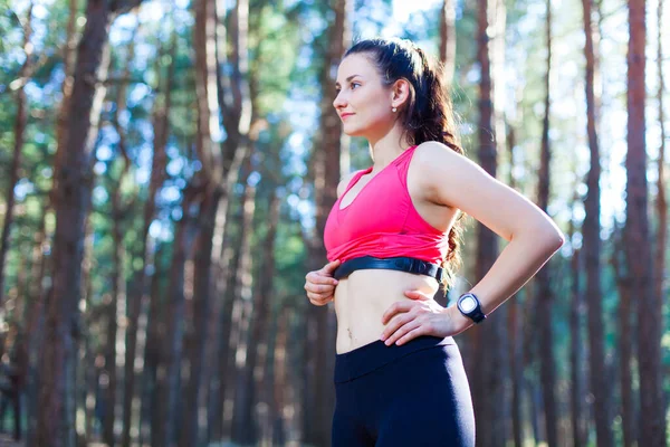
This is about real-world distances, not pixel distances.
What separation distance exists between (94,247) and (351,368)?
1374 inches

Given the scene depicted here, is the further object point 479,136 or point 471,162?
point 479,136

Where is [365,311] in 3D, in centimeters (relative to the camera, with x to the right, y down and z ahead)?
(10, 28, 262)

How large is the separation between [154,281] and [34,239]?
4.09 meters

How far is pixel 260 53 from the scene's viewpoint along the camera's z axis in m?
23.7

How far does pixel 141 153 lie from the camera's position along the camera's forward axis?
25469 mm

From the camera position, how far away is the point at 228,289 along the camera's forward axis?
31.2m

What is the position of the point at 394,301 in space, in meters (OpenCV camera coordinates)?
(0.19, 0.24, 2.55)

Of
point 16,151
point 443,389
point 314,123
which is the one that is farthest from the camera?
point 314,123

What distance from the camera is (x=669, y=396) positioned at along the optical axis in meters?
24.6

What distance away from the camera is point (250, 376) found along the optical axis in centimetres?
3059

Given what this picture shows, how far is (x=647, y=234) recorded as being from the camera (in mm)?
11211

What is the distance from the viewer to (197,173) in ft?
44.1

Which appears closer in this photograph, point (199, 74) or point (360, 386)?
point (360, 386)

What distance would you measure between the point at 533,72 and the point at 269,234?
1026 centimetres

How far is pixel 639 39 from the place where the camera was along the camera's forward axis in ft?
37.3

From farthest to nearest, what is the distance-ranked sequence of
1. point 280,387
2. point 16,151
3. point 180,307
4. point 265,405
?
point 265,405
point 280,387
point 16,151
point 180,307

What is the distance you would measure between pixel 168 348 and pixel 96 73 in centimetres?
609

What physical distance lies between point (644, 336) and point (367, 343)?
8.92 metres

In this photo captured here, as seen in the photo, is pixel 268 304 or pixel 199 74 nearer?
pixel 199 74

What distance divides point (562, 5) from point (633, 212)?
50.2 feet

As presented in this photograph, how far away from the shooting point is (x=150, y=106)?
24562 millimetres

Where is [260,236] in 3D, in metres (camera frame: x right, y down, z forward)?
(-2.88, 0.50, 31.73)
